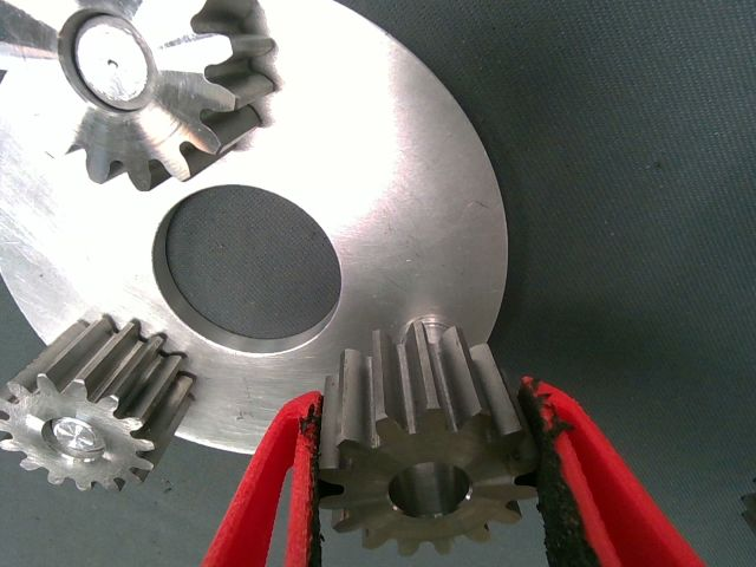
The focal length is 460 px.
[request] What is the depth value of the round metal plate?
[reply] Approximately 103 millimeters
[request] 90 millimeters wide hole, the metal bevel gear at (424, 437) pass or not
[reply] Yes
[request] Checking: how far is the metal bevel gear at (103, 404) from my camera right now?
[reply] Approximately 109 millimeters
